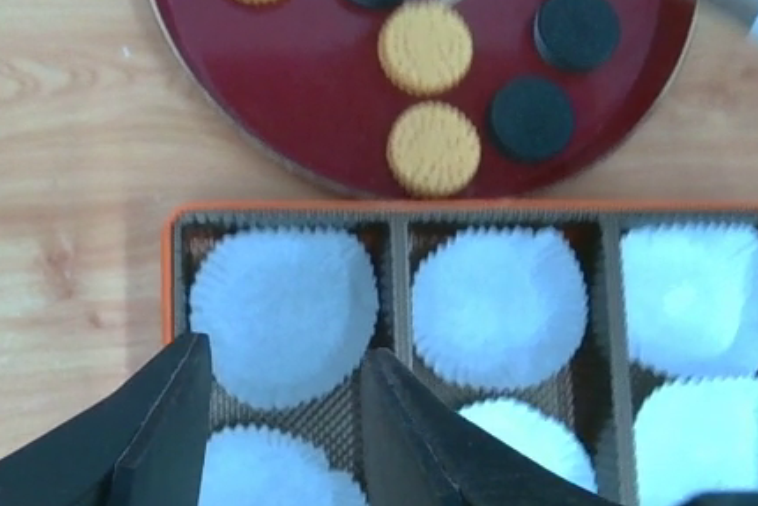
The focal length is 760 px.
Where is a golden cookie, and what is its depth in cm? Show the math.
Position in the image: (425, 48)
Opposite edges: (403, 5), (445, 89)
Size in the image = √((445 − 403)² + (89 − 5)²) = 94 px
True size ≈ 4.9 cm
Depth = focal length × true size ÷ size in the image = 760 × 4.9 ÷ 94 = 39.6 cm
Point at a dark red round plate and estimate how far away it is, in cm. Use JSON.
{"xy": [281, 60], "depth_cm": 39.8}
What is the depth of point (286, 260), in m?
0.374
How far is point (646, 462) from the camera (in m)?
0.381
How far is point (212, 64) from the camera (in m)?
0.394
